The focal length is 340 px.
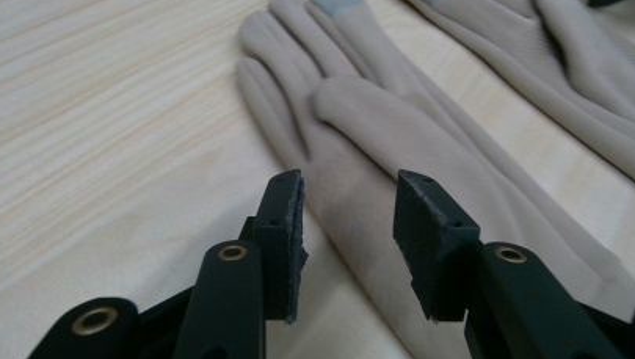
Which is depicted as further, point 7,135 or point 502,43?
point 502,43

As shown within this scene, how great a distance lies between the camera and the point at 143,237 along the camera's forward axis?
0.416 ft

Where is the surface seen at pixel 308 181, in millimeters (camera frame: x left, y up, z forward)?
(4, -1, 132)

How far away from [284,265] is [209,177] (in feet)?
0.258

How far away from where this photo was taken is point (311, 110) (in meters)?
0.154

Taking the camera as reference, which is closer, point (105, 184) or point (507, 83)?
point (105, 184)

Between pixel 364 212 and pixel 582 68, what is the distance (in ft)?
0.571

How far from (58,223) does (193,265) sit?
52 mm

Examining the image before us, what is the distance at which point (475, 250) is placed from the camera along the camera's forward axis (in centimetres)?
7.2

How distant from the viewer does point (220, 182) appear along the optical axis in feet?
0.460

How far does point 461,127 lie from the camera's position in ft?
0.546

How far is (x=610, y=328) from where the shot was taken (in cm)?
6.0

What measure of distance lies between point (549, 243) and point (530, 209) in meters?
0.015

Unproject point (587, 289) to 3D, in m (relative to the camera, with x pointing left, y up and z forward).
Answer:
(-0.099, -0.040, 0.123)

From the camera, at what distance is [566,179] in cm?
16.4

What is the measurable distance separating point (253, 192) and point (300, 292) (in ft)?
0.145

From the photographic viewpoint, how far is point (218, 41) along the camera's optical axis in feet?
0.572

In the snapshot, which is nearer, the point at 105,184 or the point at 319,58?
the point at 105,184

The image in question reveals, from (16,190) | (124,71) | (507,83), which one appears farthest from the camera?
(507,83)

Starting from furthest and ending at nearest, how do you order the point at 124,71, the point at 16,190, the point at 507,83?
1. the point at 507,83
2. the point at 124,71
3. the point at 16,190

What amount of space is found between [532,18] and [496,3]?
0.027 meters

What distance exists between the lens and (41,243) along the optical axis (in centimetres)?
12.1

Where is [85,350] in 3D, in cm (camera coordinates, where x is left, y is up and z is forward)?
(3.4, -2.5, 5.0)
